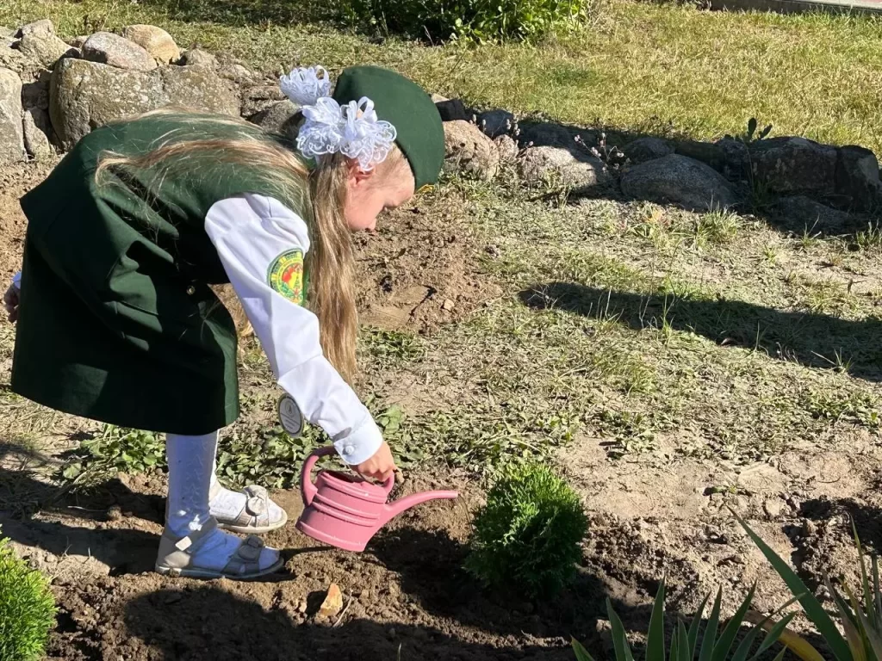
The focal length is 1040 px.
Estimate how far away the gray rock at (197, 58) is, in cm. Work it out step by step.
Opposite edges: (181, 57), (219, 63)
Real size ≈ 23.4 cm
Apparent size = √((219 − 181)² + (63 − 57)²) = 38 px
Depth = focal length × real size / apparent size = 1040 × 23.4 / 38 = 640.4 cm
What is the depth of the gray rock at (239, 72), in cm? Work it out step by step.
Opposite edges: (219, 65), (255, 82)
Real size ≈ 23.7 cm
Apparent size = √((255 − 219)² + (82 − 65)²) = 40 px
Depth = focal length × real size / apparent size = 1040 × 23.7 / 40 = 616.2 cm
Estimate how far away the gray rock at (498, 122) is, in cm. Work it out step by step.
Opposite edges: (477, 122), (513, 122)
Real size ≈ 21.6 cm
Apparent size = 513 − 477 = 36 px
Depth = focal length × real size / apparent size = 1040 × 21.6 / 36 = 624.0 cm
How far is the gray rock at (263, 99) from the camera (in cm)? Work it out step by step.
Opposite edges: (240, 111), (280, 90)
Real size ≈ 25.9 cm
Apparent size = √((280 − 240)² + (111 − 90)²) = 45 px
Depth = focal length × real size / apparent size = 1040 × 25.9 / 45 = 598.6 cm
